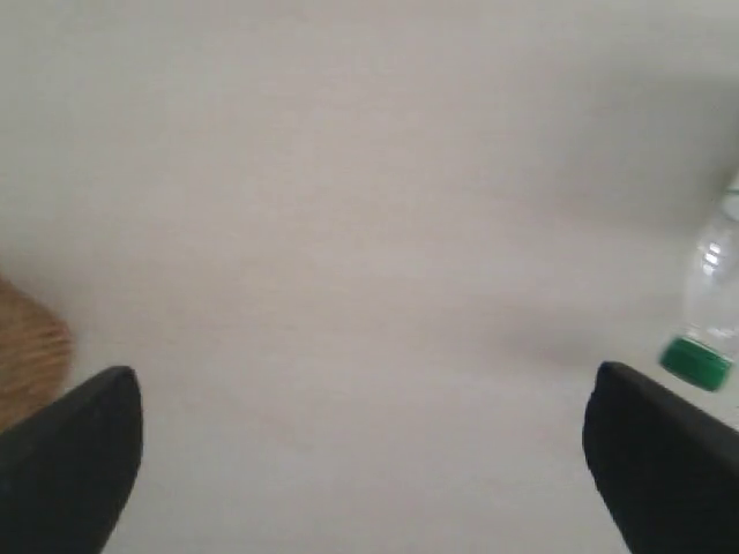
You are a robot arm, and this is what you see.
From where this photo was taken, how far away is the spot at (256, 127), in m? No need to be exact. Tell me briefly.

It's 0.39 metres away.

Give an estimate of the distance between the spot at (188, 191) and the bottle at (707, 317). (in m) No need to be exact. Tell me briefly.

0.33 metres

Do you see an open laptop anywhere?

no

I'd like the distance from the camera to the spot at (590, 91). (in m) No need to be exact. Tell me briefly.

Its depth is about 0.36 metres.

